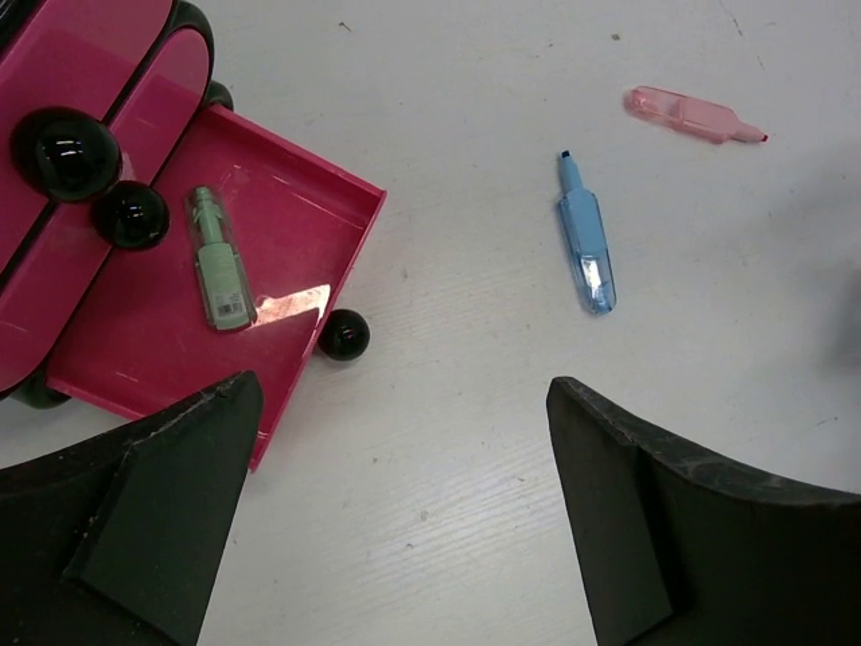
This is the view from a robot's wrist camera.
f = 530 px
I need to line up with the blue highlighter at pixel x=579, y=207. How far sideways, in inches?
right by 4
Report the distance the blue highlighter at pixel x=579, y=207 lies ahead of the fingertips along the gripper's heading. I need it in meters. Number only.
0.21
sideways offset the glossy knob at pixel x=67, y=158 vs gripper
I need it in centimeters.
left by 11
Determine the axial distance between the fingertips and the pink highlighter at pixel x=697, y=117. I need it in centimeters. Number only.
29
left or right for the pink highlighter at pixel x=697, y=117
right
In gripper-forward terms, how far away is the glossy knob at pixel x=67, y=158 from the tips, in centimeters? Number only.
7
